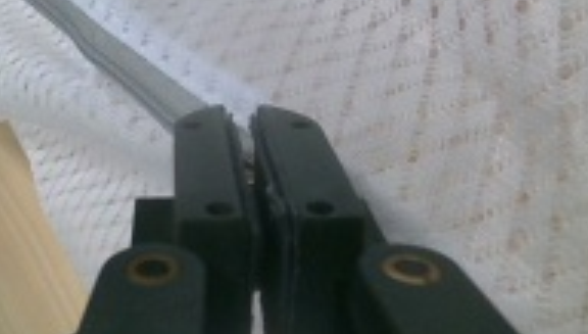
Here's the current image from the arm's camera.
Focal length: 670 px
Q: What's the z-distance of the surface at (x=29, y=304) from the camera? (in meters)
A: about 0.243 meters
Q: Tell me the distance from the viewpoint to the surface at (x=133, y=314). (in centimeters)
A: about 6.2 centimeters
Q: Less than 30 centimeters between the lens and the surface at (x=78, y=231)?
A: yes
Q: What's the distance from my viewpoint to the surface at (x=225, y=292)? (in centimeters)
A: about 7.8 centimeters
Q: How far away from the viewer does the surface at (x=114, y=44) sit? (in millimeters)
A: about 155 millimeters
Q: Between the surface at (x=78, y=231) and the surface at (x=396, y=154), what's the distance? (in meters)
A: about 0.092 meters
